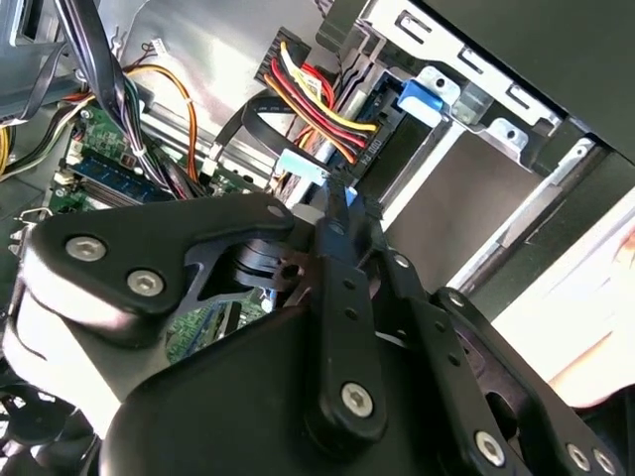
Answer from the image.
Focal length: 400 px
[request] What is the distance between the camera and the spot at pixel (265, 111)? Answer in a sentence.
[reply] The camera is separated from the spot at pixel (265, 111) by 19.4 cm.
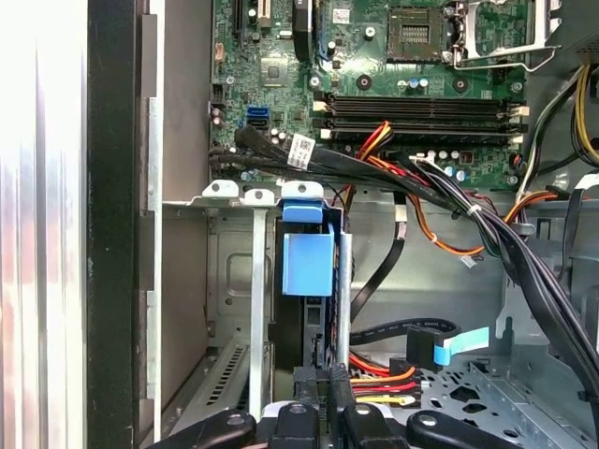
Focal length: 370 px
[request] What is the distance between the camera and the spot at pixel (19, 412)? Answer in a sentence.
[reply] The camera is separated from the spot at pixel (19, 412) by 32.8 cm.
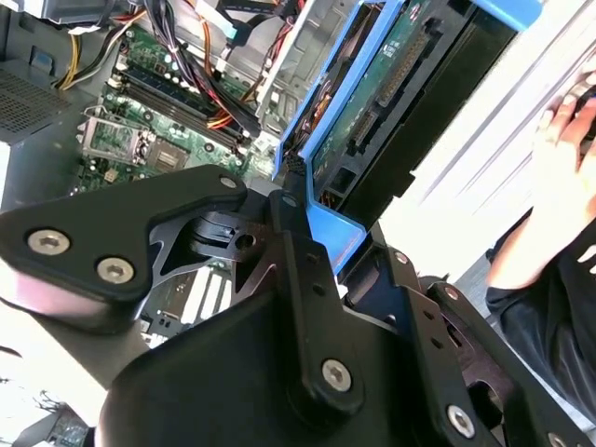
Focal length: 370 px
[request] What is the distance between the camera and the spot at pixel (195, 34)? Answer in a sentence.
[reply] The camera is separated from the spot at pixel (195, 34) by 38.6 cm.
